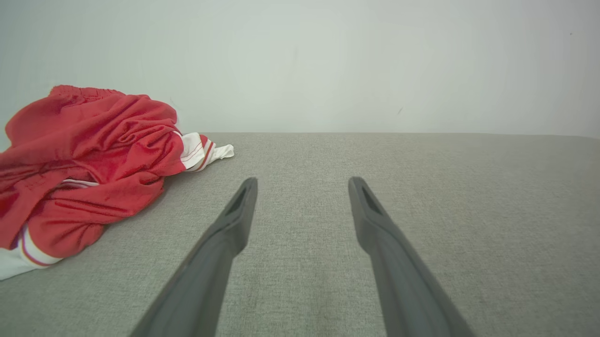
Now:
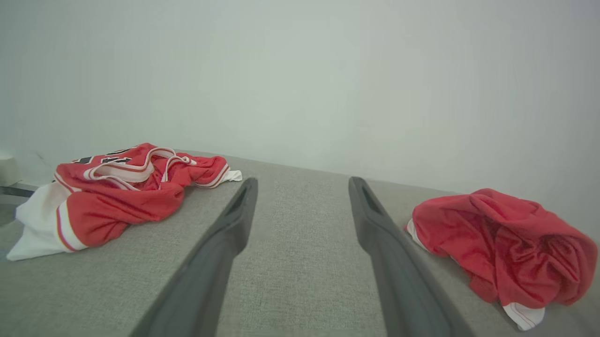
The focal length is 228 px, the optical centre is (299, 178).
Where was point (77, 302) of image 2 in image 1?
[51, 323]
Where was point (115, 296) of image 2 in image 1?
[90, 313]
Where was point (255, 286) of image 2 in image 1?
[249, 282]
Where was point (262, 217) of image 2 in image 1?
[257, 196]
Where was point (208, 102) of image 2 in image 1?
[193, 76]
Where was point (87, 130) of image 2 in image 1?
hidden
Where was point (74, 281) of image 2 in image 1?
[49, 298]
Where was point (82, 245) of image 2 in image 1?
[54, 258]
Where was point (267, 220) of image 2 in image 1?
[263, 199]
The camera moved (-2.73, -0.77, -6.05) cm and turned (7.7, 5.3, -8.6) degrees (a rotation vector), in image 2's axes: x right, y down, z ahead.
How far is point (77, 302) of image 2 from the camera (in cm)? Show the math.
In image 1: (51, 323)
Lens distortion: too large to triangulate
Depth ~ 19.0 cm
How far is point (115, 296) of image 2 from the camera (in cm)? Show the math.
In image 1: (90, 313)
Lens distortion: too large to triangulate
Depth ~ 19.9 cm
